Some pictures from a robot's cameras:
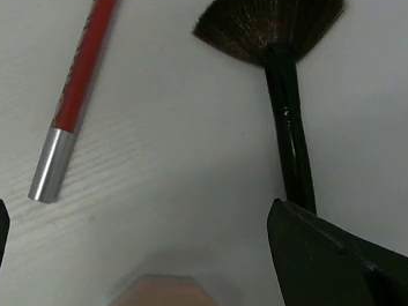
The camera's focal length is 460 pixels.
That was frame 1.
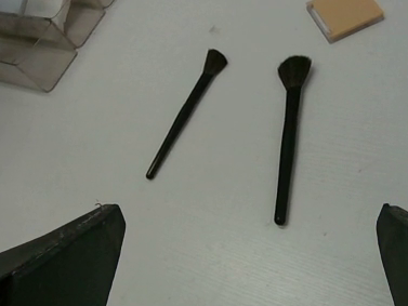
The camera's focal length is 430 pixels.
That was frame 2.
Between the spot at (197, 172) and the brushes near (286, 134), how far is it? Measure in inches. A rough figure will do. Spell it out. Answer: four inches
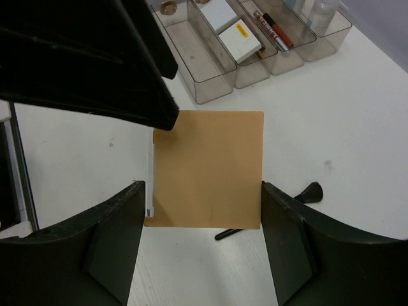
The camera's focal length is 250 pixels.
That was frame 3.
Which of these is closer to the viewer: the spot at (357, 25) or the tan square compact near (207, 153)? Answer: the tan square compact near (207, 153)
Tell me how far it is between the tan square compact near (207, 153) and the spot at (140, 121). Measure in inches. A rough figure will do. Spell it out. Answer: two inches
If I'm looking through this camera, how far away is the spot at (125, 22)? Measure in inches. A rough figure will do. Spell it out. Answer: four inches
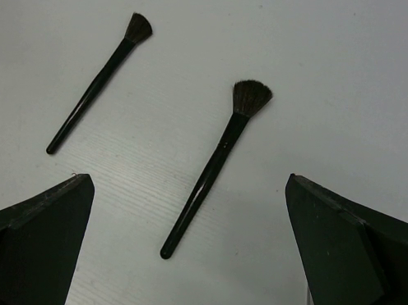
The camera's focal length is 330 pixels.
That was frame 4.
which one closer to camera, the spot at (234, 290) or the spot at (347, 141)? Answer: the spot at (234, 290)
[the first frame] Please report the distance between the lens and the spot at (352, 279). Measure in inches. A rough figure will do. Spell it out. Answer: four inches
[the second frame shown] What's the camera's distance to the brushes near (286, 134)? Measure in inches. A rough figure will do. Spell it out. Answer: sixteen inches
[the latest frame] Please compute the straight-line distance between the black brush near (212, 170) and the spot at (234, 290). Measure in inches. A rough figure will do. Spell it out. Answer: four inches
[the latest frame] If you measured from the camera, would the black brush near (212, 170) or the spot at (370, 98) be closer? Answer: the black brush near (212, 170)
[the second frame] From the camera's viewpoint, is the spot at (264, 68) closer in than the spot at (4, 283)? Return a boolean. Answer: false
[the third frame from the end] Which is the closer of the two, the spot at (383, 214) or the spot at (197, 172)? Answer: the spot at (383, 214)
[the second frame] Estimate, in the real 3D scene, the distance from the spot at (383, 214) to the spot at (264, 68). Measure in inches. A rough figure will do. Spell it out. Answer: fourteen inches
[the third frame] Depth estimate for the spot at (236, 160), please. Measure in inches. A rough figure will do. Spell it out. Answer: six inches
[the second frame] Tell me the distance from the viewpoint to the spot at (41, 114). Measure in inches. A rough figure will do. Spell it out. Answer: twenty-three inches
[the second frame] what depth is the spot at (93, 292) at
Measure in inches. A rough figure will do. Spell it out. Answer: five inches
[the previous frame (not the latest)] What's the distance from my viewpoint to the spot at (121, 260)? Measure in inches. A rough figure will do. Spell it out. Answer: four inches
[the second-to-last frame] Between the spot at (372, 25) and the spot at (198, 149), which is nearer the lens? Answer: the spot at (198, 149)
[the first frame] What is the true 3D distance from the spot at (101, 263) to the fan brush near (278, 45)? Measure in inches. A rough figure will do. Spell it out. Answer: six inches
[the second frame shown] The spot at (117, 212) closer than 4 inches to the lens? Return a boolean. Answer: false
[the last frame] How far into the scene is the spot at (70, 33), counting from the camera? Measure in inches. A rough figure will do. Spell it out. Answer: thirteen inches
